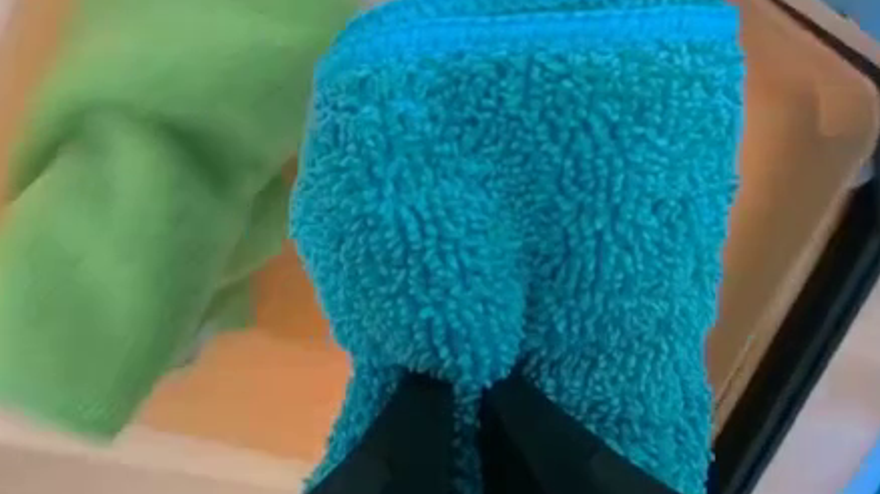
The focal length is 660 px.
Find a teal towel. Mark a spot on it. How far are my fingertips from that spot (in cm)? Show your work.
Where the fingertips would meet: pixel (478, 391), depth ≈ 10.9 cm
Teal towel: pixel (541, 219), depth ≈ 10.0 cm
Forward = object depth - fingertip depth = 10.0 - 10.9 = -0.9 cm
Right of the fingertips ≈ 0.9 cm
Down from the fingertips ≈ -2.8 cm
Straight-line distance = sqrt(forward^2 + right^2 + down^2) = sqrt((-0.9)^2 + 0.9^2 + (-2.8)^2) = 3.1 cm
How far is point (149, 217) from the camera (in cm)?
16.6
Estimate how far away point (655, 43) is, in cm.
9.7
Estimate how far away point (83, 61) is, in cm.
16.1
